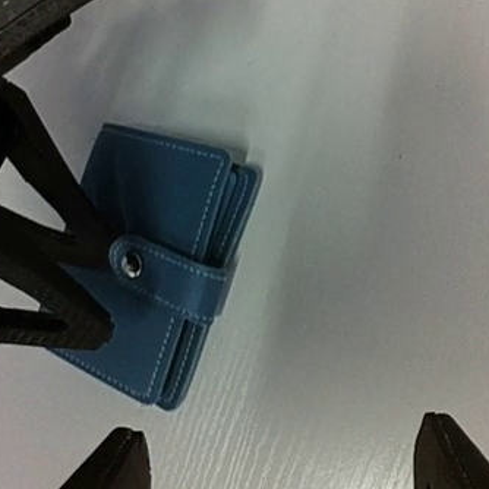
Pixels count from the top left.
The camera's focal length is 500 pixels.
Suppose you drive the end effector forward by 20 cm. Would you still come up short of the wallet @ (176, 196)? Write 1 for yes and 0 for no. 0
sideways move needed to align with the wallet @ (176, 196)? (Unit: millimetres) 36 mm left
